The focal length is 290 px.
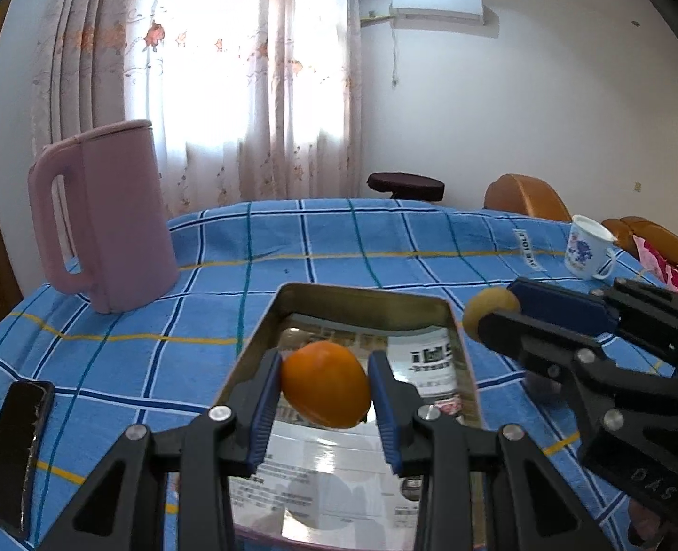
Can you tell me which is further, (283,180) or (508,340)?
(283,180)

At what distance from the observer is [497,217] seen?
45.9 centimetres

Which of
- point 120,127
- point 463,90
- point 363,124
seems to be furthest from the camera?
point 363,124

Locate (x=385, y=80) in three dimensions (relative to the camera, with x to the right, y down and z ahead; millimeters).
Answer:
(434, -1745, 2124)

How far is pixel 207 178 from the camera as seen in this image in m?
1.071

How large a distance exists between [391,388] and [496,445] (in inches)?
1.61

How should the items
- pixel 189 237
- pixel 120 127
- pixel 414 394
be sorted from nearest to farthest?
pixel 414 394
pixel 120 127
pixel 189 237

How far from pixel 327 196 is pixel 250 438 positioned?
218.0 cm

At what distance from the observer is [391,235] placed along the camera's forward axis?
41.7cm

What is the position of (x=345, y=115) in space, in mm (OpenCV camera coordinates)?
(67, -1269, 2036)

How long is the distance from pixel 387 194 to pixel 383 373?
236.6 cm

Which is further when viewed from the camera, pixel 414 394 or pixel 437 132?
pixel 437 132

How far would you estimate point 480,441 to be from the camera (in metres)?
0.066

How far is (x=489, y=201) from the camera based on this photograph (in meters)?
1.893

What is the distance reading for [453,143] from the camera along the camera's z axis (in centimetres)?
218.9

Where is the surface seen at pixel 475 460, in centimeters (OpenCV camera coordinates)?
(3.9, 5.1, 6.1)

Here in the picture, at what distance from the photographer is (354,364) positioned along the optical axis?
0.109m

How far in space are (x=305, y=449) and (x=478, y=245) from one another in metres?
0.402

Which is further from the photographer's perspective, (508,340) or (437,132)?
(437,132)

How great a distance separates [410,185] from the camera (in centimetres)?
197.6

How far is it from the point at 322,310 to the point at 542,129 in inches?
106.07

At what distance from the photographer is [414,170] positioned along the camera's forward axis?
2415 mm

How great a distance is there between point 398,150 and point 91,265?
8.393ft
